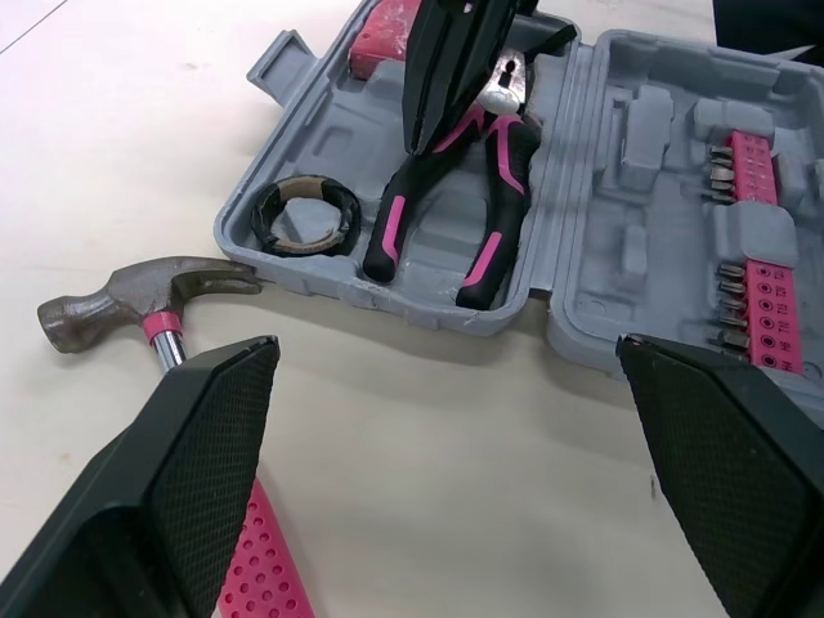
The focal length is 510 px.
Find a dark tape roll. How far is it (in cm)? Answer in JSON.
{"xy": [271, 202], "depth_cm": 20.6}
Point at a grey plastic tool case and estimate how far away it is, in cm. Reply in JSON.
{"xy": [625, 243], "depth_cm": 19.7}
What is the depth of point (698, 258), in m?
0.20
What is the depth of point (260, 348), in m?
0.09
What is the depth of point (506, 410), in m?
0.17
